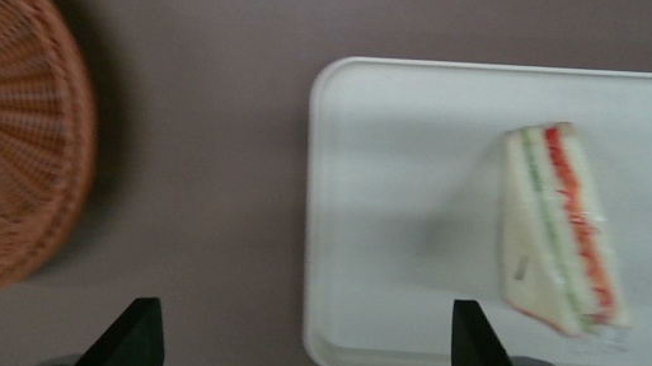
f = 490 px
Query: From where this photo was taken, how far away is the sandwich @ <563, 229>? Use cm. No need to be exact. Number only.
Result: 32
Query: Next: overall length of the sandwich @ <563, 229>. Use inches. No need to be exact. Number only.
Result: 6
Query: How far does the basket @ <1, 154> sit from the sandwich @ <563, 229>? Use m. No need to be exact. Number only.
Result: 0.42
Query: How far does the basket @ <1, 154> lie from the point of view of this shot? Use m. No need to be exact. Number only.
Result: 0.39
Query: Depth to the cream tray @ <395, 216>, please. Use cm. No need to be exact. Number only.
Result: 40
